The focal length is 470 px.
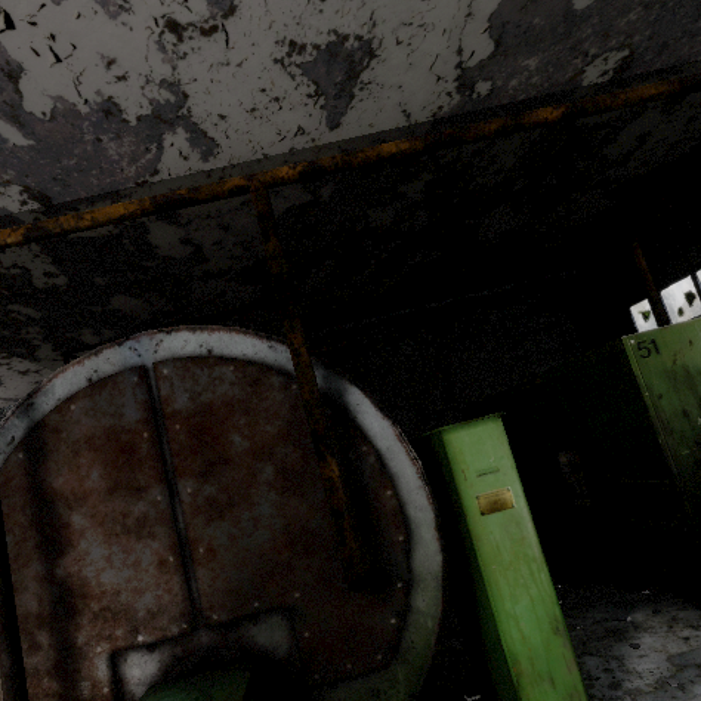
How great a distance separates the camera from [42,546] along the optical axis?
307cm

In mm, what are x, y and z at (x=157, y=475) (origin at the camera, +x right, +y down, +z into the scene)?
(-1412, 926, 3264)

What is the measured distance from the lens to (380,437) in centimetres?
350

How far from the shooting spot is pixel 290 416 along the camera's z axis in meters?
3.45

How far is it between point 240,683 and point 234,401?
1.81 metres

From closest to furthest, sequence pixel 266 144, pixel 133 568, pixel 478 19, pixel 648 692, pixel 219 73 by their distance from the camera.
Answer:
pixel 133 568, pixel 648 692, pixel 219 73, pixel 478 19, pixel 266 144

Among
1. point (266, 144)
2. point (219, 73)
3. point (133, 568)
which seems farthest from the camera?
point (266, 144)

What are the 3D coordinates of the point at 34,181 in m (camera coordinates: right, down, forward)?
(-4.14, -2.15, 6.15)

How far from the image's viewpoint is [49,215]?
22.4 ft

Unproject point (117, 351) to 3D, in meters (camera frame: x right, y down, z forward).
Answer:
(-1.80, 0.03, 3.52)

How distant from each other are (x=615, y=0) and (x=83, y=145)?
6.64 metres

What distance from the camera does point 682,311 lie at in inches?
923

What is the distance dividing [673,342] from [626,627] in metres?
3.14

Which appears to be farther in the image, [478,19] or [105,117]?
[478,19]

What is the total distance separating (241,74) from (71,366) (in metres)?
3.98

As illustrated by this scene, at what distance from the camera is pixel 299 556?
3.19 metres

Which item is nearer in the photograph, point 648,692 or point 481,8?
point 648,692

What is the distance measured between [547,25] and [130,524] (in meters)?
7.24

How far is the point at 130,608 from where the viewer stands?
301cm

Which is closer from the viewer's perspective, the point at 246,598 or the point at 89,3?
the point at 246,598

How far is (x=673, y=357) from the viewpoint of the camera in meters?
5.50

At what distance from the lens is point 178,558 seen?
3.12 meters

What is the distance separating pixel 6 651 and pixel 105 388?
1.75 metres
